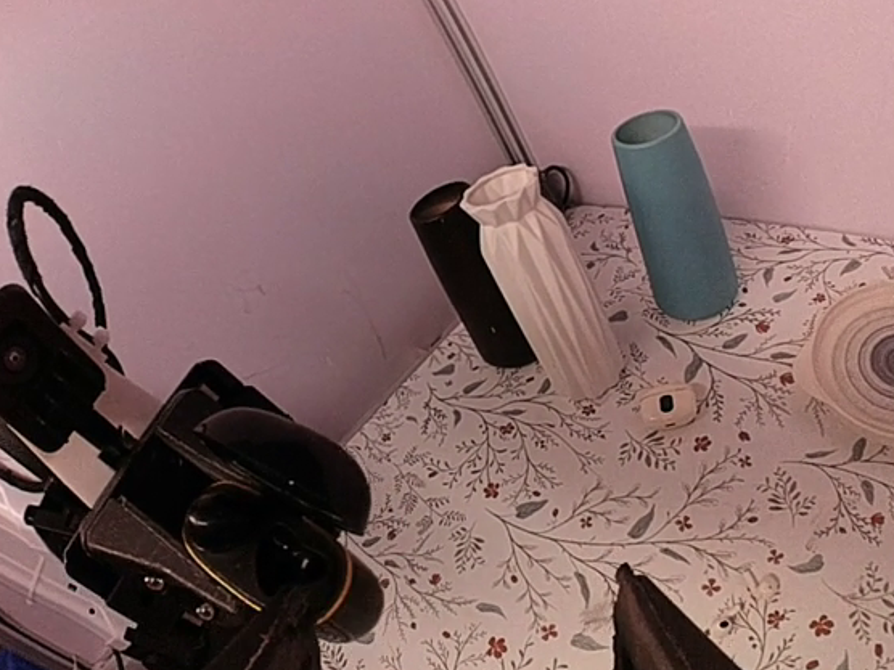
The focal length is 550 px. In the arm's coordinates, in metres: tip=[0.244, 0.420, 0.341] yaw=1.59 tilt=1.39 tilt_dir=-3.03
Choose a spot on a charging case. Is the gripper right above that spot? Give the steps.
Charging case: at (254, 548)
Spot straight below the gripper: below the image
Offset right in the image ≈ -0.044 m
Offset up in the image ≈ 0.015 m
Image right, in the arm's axes = (cos(yaw), sin(yaw)) = (cos(1.59), sin(1.59)) = (-0.019, 1.000)
Image up, in the arm's axes = (-sin(yaw), cos(yaw)) = (-1.000, -0.019)
Move = offset right × image right + offset up × image up = -0.044 × (-0.019, 1.000) + 0.015 × (-1.000, -0.019) = (-0.014, -0.044) m
New position = tip + move = (0.244, 0.420) + (-0.014, -0.044) = (0.230, 0.376) m
Distance to move = √((-0.014)² + (-0.044)²) = 0.046 m
Lined up (within 0.02 m)? 0.046 ≥ 0.02, so no
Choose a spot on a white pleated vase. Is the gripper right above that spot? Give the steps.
White pleated vase: at (544, 275)
Spot straight below the gripper: below the image
Offset right in the image ≈ 0.002 m
Offset up in the image ≈ 0.351 m
Image right, in the arm's axes = (cos(yaw), sin(yaw)) = (cos(1.59), sin(1.59)) = (-0.019, 1.000)
Image up, in the arm's axes = (-sin(yaw), cos(yaw)) = (-1.000, -0.019)
Move = offset right × image right + offset up × image up = 0.002 × (-0.019, 1.000) + 0.351 × (-1.000, -0.019) = (-0.351, -0.005) m
New position = tip + move = (0.244, 0.420) + (-0.351, -0.005) = (-0.107, 0.415) m
Distance to move = √((-0.351)² + (-0.005)²) = 0.351 m
Lined up (within 0.02 m)? 0.351 ≥ 0.02, so no
